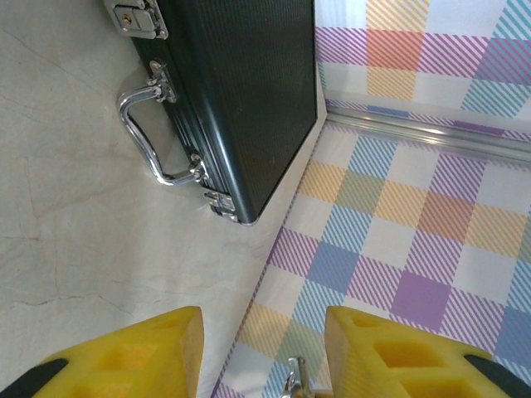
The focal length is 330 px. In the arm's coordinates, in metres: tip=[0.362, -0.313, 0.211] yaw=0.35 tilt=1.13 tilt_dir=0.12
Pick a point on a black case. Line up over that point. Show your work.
Black case: pixel (238, 57)
Where the gripper would land: left of the picture
Offset right in the picture ≈ 0.189 m
Offset up in the picture ≈ 0.015 m
Picture right, in the arm's axes = (cos(yaw), sin(yaw)) = (cos(0.35), sin(0.35)) = (0.939, 0.343)
Picture up, in the arm's axes = (-sin(yaw), cos(yaw)) = (-0.343, 0.939)
Move = offset right * picture right + offset up * picture up = 0.189 * (0.939, 0.343) + 0.015 * (-0.343, 0.939) = (0.172, 0.079) m
New position = tip + move = (0.362, -0.313) + (0.172, 0.079) = (0.534, -0.234) m
Length of the move = sqrt(0.172^2 + 0.079^2) = 0.189 m
Lined up before the move (within 0.02 m)? 0.189 >= 0.02, so no
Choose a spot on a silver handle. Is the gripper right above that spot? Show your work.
Silver handle: pixel (158, 89)
Where the gripper would land: left of the picture
Offset right in the picture ≈ 0.136 m
Offset up in the picture ≈ 0.002 m
Picture right, in the arm's axes = (cos(yaw), sin(yaw)) = (cos(0.35), sin(0.35)) = (0.939, 0.343)
Picture up, in the arm's axes = (-sin(yaw), cos(yaw)) = (-0.343, 0.939)
Move = offset right * picture right + offset up * picture up = 0.136 * (0.939, 0.343) + 0.002 * (-0.343, 0.939) = (0.127, 0.049) m
New position = tip + move = (0.362, -0.313) + (0.127, 0.049) = (0.489, -0.264) m
Length of the move = sqrt(0.127^2 + 0.049^2) = 0.136 m
Lined up (within 0.02 m)? 0.136 >= 0.02, so no
